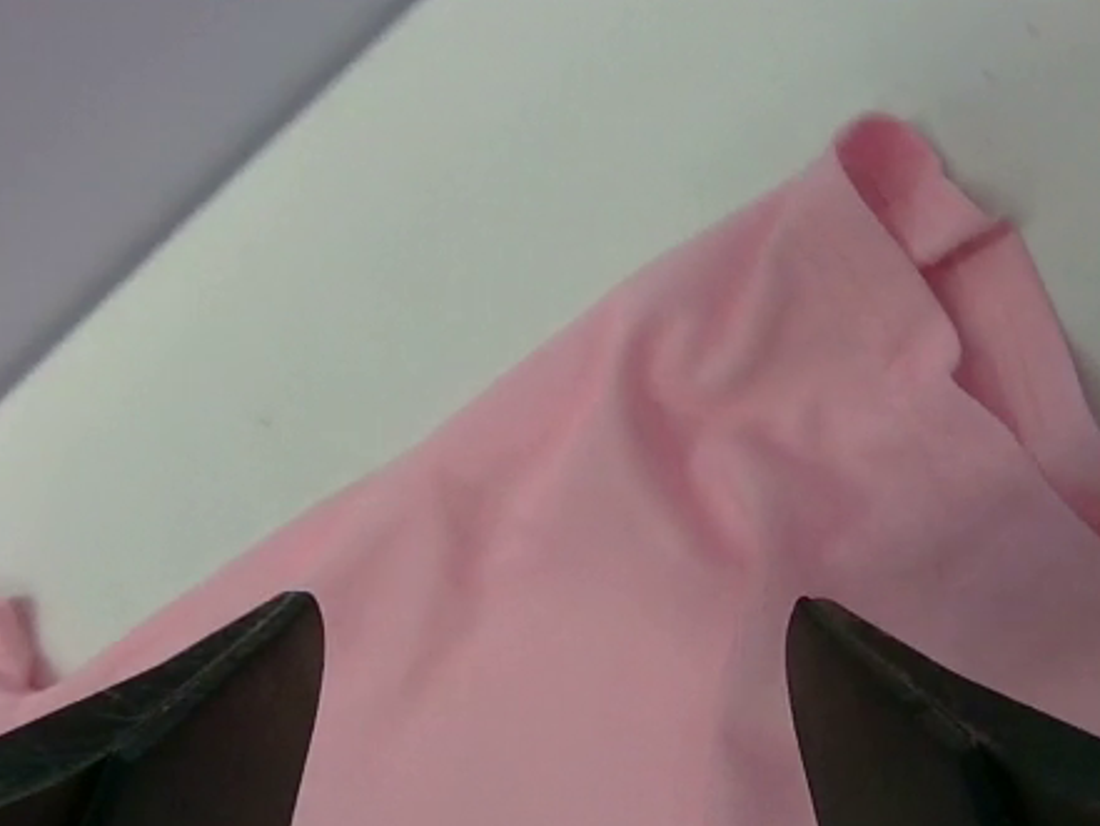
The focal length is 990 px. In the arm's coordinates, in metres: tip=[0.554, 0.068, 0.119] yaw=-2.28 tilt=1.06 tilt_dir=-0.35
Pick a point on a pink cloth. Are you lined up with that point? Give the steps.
Pink cloth: pixel (759, 457)
Spot straight below the gripper: (782, 589)
Offset right in the picture ≈ -0.006 m
Offset up in the picture ≈ 0.033 m
Picture right, in the arm's axes = (cos(yaw), sin(yaw)) = (cos(-2.28), sin(-2.28)) = (-0.651, -0.759)
Picture up, in the arm's axes = (-sin(yaw), cos(yaw)) = (0.759, -0.651)
Move = offset right · picture right + offset up · picture up = -0.006 · (-0.651, -0.759) + 0.033 · (0.759, -0.651) = (0.029, -0.017) m
New position = tip + move = (0.554, 0.068) + (0.029, -0.017) = (0.583, 0.051) m
Length of the move = √(0.029² + (-0.017)²) = 0.034 m
Lined up (within 0.02 m)? 0.034 ≥ 0.02, so no
